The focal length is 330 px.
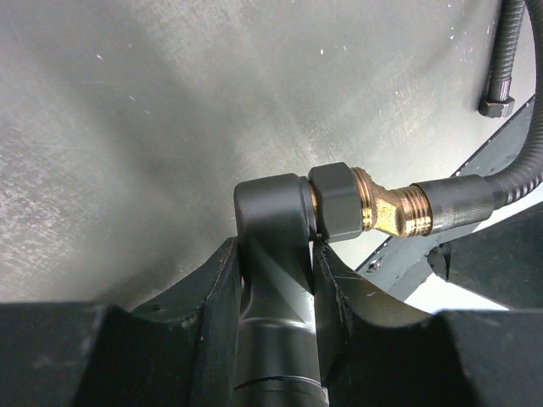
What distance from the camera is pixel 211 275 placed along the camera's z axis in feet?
0.327

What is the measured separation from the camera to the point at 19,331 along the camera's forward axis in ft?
0.113

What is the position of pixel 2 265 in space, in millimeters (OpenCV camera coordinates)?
(-121, 27, 145)

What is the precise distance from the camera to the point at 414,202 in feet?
0.395

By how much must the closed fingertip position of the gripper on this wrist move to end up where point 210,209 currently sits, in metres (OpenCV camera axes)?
(-0.038, -0.016, 0.040)

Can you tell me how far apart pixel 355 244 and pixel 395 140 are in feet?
0.309

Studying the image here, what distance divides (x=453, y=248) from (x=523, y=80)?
269 millimetres

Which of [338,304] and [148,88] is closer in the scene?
[338,304]

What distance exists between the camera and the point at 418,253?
1.141 feet

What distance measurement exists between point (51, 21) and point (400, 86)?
0.196 m

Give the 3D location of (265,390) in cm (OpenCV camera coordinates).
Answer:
(-0.3, 6.2, 11.0)

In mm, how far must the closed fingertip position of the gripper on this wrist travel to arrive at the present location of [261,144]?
65

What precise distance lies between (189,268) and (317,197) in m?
0.117

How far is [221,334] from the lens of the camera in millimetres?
98

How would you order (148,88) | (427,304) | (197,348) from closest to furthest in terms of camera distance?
(197,348), (148,88), (427,304)

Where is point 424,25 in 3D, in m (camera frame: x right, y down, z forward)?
(0.094, -0.113, 0.207)

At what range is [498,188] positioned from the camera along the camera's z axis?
0.129 m

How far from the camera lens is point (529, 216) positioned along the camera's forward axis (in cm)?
12.8

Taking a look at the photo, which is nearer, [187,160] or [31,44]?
[31,44]

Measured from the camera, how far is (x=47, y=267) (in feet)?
0.510

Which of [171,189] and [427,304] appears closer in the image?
[171,189]

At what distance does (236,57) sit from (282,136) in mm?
52

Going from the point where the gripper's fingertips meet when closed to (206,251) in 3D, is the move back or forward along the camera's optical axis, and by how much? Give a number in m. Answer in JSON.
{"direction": "forward", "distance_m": 0.053}

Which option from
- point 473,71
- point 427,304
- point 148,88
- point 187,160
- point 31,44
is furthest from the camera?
point 427,304

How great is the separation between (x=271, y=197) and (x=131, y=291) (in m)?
0.120

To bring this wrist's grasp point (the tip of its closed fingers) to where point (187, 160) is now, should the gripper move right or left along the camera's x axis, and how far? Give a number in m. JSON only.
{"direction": "left", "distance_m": 0.045}

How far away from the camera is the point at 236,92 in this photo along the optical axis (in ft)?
0.537
